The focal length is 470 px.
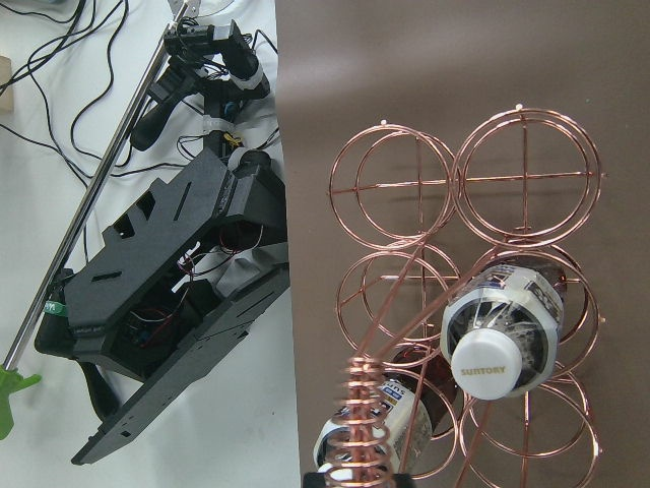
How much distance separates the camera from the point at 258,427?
25.05 inches

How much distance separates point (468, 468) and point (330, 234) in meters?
0.254

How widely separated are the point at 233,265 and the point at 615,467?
18.03 inches

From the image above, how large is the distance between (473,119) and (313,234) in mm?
188

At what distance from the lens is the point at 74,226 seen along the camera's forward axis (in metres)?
0.672

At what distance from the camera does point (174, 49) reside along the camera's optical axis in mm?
529

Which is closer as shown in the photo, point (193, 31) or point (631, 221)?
point (631, 221)

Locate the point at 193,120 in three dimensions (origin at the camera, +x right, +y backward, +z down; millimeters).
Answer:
(-183, -656, -175)

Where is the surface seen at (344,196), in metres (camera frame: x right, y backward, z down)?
(0.019, -0.472, -0.050)

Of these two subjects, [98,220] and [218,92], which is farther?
[98,220]

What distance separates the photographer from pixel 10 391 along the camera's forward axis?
72.3 cm

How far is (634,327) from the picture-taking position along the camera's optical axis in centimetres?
38.3

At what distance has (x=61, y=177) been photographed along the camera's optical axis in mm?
761

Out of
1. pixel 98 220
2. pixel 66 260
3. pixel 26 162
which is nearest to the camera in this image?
pixel 66 260

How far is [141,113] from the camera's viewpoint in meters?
0.667

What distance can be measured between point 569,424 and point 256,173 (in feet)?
1.263

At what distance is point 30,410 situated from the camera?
0.803 meters

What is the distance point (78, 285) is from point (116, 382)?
0.837 feet

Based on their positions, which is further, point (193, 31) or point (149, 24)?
point (149, 24)

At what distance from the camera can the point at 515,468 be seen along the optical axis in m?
0.420

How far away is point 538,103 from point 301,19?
247 millimetres

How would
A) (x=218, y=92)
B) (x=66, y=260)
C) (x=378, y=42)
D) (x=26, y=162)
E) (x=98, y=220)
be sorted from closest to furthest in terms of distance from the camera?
(x=378, y=42) → (x=218, y=92) → (x=66, y=260) → (x=98, y=220) → (x=26, y=162)

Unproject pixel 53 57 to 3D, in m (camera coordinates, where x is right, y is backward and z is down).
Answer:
(-0.440, -0.761, -0.306)
